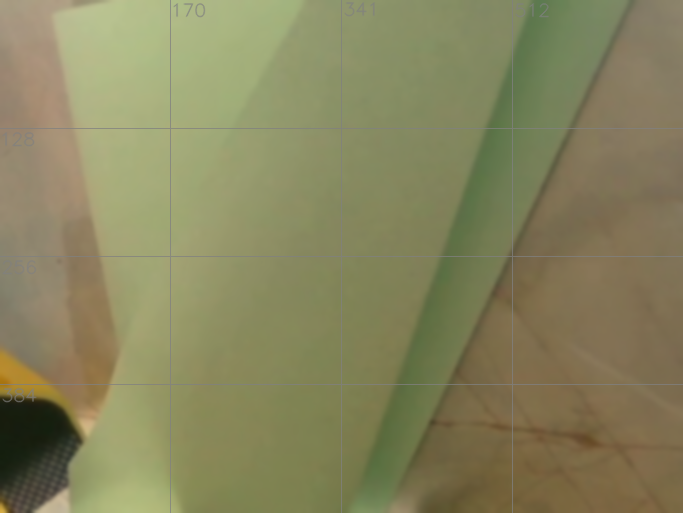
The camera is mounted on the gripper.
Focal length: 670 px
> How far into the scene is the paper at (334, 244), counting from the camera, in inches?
3.0
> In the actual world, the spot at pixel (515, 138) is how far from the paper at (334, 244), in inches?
0.9
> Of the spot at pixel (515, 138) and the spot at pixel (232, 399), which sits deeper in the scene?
spot at pixel (232, 399)
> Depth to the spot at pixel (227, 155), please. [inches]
3.1
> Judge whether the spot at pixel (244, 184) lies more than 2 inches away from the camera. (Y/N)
Y.
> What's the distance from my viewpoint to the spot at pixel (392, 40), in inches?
2.7
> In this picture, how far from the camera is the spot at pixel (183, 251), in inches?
3.4
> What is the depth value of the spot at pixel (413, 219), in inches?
2.8
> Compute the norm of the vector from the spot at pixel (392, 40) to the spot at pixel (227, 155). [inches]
0.9
